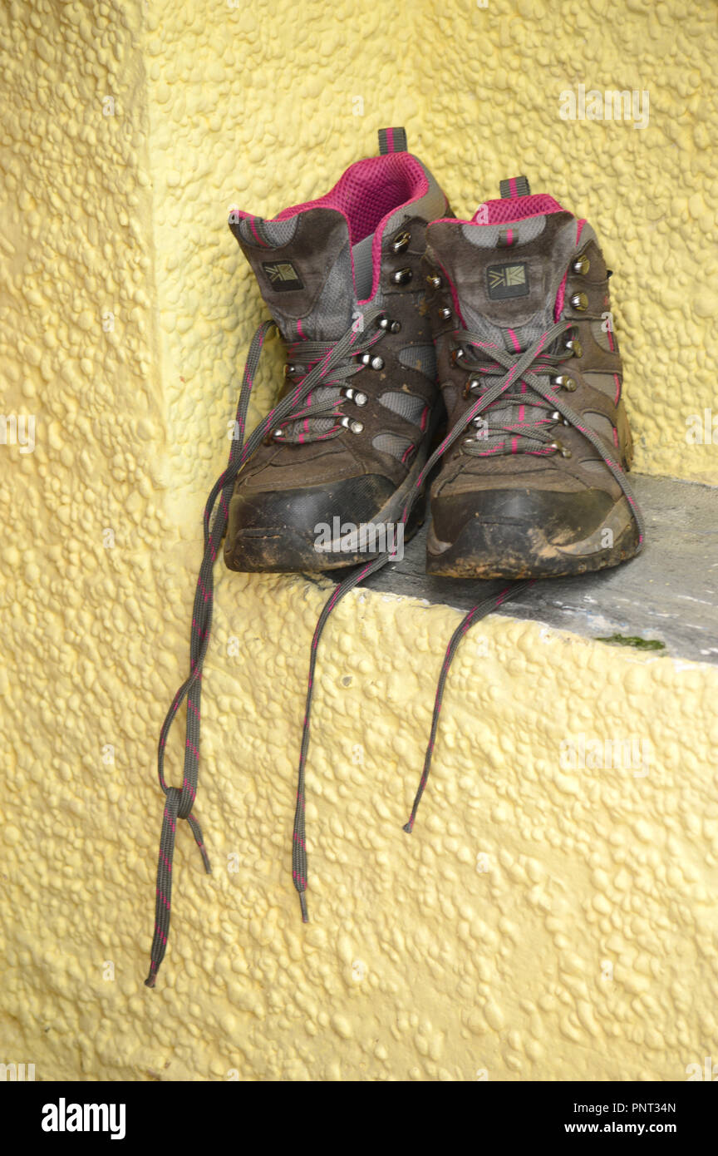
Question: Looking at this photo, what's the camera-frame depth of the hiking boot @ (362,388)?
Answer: Approximately 79.4 cm

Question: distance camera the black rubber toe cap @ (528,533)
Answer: Approximately 71.5 cm

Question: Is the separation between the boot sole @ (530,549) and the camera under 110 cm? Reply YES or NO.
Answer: YES

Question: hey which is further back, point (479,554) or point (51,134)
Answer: Point (51,134)

